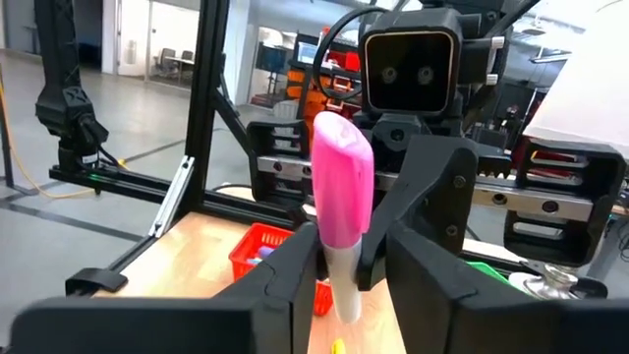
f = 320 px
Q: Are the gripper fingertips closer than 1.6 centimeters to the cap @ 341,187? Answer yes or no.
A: No
